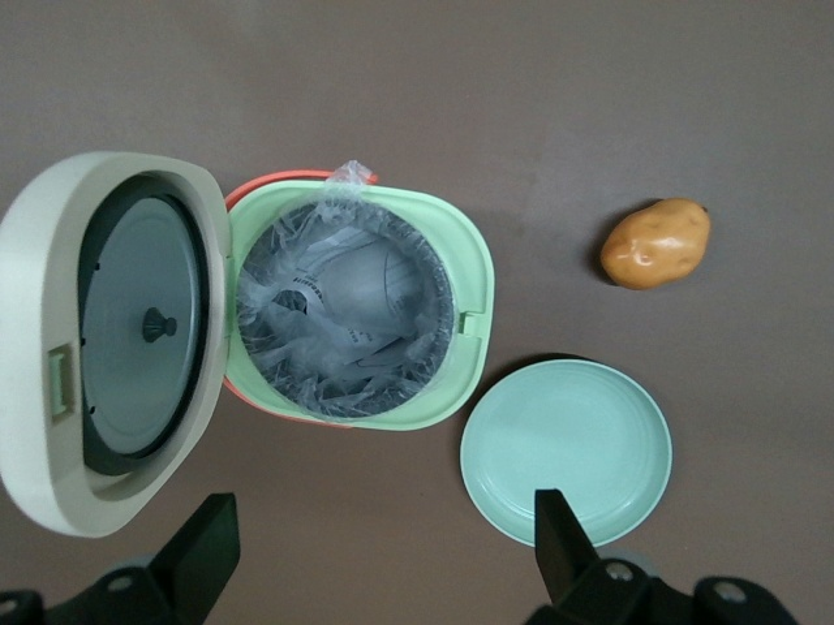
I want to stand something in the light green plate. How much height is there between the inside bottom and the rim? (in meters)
Approximately 0.018 m
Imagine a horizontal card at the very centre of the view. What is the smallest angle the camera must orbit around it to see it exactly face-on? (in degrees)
Approximately 12 deg
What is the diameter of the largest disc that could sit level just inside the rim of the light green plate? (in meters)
Approximately 0.190 m
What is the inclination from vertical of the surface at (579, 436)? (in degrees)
Approximately 88 deg
